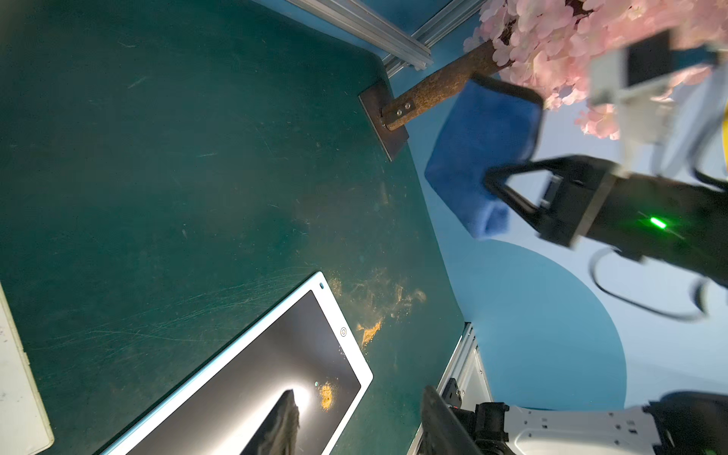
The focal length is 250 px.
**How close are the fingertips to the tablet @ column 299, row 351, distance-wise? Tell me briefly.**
approx 24.4 cm

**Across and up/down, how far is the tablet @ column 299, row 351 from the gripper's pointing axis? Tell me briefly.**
The gripper should go 7.4 cm left and 16.7 cm down.

